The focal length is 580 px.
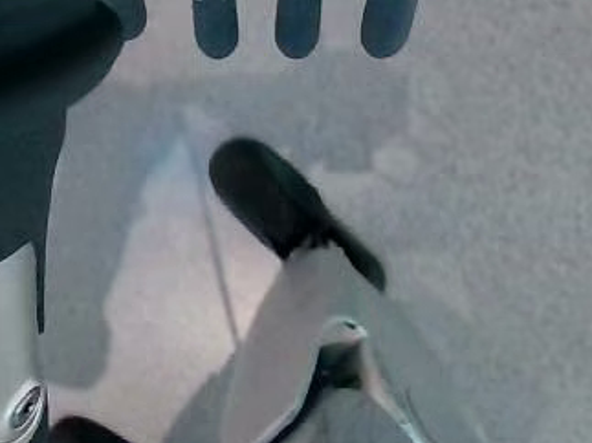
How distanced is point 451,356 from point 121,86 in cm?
38.7

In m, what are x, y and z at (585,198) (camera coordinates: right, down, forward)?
(0.236, -0.021, 0.505)

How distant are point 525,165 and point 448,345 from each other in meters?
0.17

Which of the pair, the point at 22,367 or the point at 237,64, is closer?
the point at 22,367

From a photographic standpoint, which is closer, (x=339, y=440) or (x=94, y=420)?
(x=339, y=440)

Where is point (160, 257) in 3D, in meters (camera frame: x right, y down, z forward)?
(-0.132, 0.034, 0.551)

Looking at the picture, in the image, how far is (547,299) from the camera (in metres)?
0.52

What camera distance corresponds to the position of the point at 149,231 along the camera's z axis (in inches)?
21.60

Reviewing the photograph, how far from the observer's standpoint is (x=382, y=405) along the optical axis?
0.21 meters

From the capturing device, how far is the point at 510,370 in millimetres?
532

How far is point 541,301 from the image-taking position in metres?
0.52

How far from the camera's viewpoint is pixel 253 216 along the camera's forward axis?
500mm

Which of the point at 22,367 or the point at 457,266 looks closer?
the point at 22,367

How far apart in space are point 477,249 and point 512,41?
0.582 feet

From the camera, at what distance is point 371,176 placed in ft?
1.70

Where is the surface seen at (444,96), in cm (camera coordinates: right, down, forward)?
(12.5, -10.8, 50.2)

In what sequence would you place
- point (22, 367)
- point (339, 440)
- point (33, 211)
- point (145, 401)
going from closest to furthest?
1. point (33, 211)
2. point (22, 367)
3. point (339, 440)
4. point (145, 401)

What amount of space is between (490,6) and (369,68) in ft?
0.36

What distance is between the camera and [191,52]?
1.702 feet

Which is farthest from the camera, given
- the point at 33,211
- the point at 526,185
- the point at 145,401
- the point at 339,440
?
the point at 145,401

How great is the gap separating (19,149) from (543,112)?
482 millimetres

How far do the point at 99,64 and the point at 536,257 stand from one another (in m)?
0.49

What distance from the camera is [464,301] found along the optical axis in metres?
0.53
